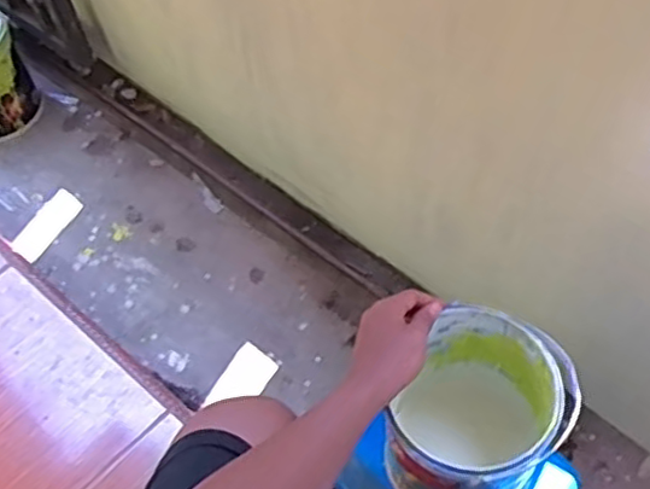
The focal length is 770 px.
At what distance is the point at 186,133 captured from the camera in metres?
1.401

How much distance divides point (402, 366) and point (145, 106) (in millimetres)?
915

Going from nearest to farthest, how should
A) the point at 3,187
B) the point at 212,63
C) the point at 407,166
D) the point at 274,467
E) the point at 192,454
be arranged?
1. the point at 274,467
2. the point at 192,454
3. the point at 407,166
4. the point at 212,63
5. the point at 3,187

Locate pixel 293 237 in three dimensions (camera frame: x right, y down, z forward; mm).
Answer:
(-52, -12, 1280)

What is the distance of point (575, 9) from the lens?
646 millimetres

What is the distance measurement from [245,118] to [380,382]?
650 millimetres

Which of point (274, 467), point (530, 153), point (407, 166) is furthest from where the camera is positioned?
point (407, 166)

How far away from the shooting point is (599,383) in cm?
102.0

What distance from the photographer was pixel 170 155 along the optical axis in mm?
1382

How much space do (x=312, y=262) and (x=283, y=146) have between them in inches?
7.58

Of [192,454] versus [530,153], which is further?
[530,153]

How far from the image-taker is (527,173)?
84.6 cm

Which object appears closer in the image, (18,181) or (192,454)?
(192,454)

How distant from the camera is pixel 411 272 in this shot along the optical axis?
1153 millimetres

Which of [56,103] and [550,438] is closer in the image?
[550,438]

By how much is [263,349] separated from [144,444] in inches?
9.02

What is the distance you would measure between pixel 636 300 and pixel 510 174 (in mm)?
217

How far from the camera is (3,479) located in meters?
1.012

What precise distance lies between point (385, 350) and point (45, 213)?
784mm

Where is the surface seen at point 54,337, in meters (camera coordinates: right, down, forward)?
(-0.391, 0.135, 1.120)

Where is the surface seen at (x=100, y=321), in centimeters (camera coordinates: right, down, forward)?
(-34.7, 12.0, 119.6)

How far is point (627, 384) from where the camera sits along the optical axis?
98.8cm

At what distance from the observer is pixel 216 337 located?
1171 millimetres
